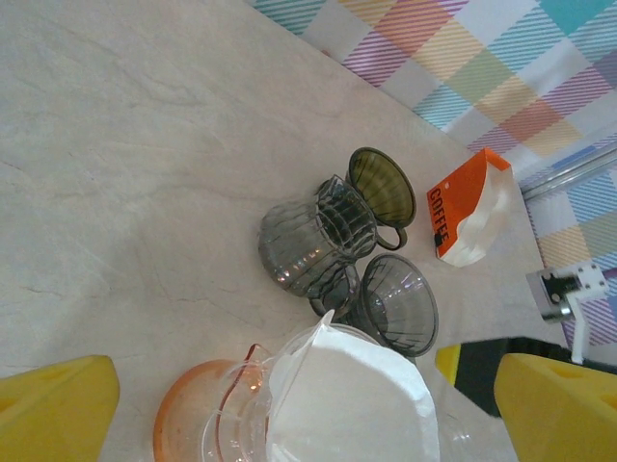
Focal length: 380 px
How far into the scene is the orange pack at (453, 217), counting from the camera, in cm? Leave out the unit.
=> 57.2
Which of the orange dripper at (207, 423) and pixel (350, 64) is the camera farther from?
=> pixel (350, 64)
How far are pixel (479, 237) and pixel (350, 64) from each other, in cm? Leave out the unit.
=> 36.8
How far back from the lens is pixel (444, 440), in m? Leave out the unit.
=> 0.450
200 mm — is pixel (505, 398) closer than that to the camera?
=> yes
